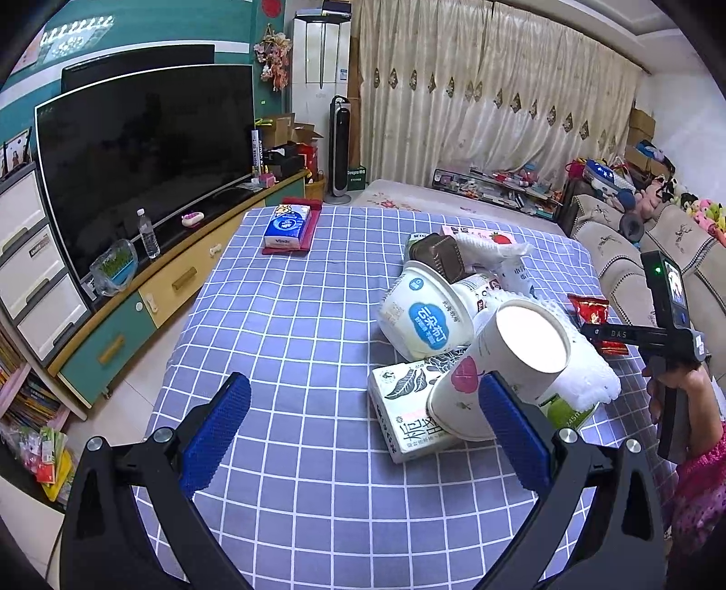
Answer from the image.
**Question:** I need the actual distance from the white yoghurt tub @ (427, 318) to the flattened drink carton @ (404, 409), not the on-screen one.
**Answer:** About 71 mm

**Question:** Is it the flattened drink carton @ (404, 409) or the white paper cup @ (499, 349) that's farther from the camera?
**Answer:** The flattened drink carton

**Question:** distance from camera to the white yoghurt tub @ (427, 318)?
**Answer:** About 213 mm

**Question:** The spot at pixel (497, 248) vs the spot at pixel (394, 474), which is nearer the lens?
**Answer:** The spot at pixel (394, 474)

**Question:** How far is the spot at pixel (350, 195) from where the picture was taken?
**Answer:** About 2451 mm

